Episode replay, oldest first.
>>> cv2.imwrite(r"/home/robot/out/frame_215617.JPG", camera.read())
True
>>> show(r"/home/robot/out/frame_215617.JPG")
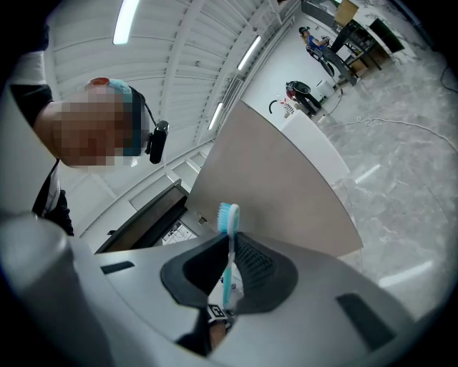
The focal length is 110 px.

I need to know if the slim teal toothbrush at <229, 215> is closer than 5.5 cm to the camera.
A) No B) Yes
A
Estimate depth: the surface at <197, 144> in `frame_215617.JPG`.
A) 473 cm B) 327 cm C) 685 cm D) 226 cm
A
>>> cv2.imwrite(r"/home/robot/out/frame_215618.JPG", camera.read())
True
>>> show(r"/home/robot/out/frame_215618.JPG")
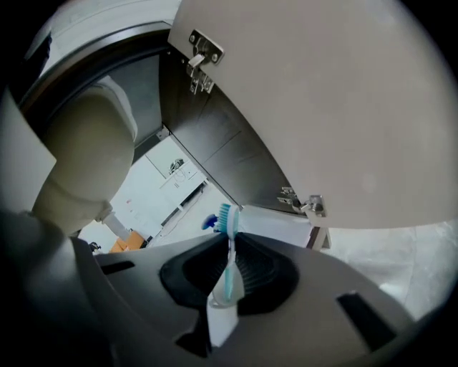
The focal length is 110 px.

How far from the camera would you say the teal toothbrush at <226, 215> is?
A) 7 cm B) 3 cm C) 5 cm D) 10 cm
D
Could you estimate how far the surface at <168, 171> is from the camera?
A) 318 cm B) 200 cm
A
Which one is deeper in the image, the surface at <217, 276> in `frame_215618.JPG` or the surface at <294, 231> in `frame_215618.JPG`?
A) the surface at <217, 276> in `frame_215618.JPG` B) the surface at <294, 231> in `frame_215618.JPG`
B
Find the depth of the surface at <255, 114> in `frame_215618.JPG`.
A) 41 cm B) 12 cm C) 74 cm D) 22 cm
B
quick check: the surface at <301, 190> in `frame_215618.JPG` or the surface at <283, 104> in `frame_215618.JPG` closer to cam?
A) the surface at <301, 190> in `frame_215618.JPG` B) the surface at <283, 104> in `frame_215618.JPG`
B
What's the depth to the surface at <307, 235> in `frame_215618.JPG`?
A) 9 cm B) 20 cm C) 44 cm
B
